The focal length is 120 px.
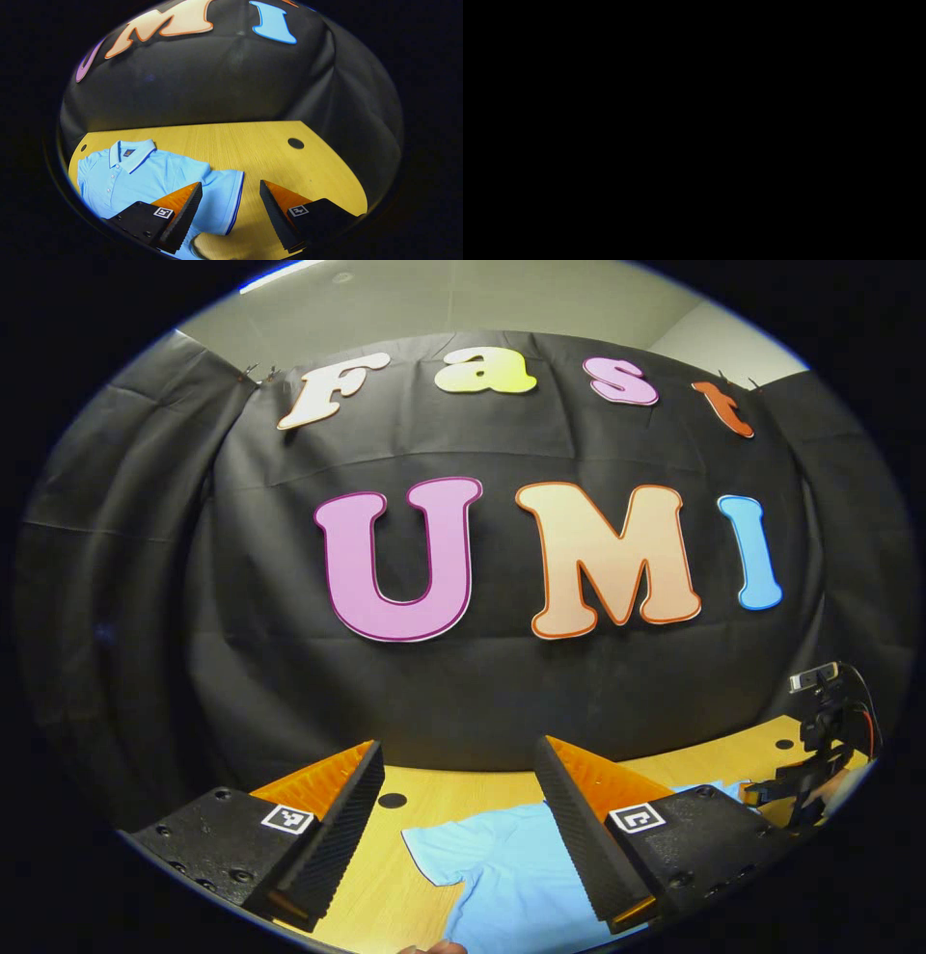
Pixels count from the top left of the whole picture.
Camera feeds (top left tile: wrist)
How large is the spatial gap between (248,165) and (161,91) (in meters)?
0.318

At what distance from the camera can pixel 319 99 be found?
428 mm

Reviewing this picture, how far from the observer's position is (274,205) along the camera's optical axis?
8.1cm

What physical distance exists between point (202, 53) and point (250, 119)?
0.295 metres

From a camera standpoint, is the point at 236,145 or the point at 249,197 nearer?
the point at 249,197

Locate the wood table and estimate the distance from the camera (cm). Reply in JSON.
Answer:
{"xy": [253, 143], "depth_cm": 30.3}

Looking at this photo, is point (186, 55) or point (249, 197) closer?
point (249, 197)

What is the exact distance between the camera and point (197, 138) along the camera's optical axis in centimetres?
30.7

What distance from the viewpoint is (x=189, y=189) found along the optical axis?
4.46 inches

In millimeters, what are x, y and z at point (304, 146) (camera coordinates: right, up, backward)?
(222, -48, -301)

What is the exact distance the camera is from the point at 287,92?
1.180 ft

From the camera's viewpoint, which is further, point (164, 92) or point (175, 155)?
point (164, 92)

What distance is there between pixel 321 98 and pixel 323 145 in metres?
0.304

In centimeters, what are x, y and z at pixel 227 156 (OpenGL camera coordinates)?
(-1.1, -6.2, -26.0)

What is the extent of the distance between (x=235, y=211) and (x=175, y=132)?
28.8 cm

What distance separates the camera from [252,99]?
350mm

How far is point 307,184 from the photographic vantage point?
0.615ft

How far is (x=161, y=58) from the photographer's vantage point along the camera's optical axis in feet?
0.653
